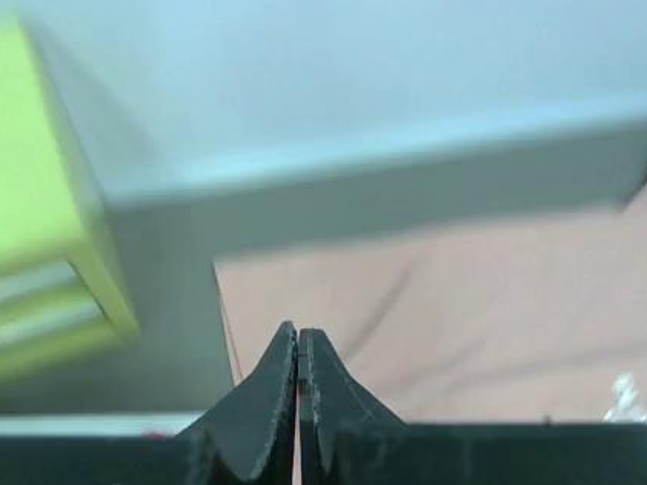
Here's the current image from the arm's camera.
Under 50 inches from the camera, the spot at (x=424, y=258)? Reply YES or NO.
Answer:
YES
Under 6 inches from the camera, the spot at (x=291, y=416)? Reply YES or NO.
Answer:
YES
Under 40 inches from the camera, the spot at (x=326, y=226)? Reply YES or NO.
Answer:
YES
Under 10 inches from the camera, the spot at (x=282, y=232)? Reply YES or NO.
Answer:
NO
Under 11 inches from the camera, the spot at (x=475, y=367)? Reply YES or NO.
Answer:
NO
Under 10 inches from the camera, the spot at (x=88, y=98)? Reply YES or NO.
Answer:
NO
